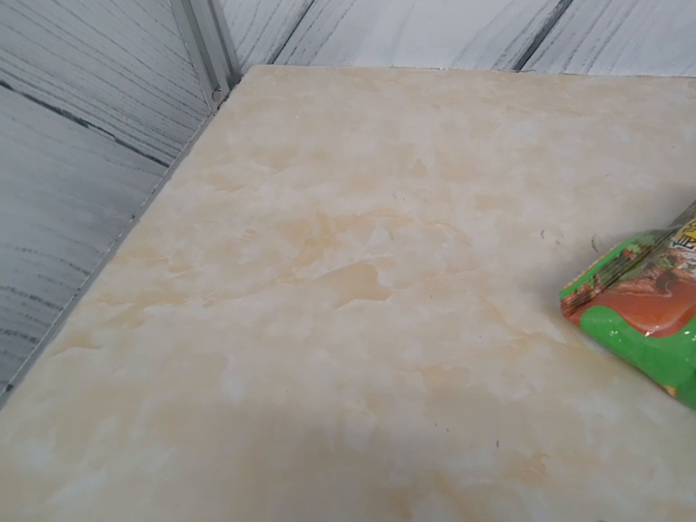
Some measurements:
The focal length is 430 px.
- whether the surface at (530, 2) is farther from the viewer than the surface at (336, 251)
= Yes.
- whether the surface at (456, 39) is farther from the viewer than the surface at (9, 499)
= Yes.
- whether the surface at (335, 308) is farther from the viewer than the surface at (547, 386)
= Yes.
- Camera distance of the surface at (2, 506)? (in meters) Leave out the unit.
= 0.18
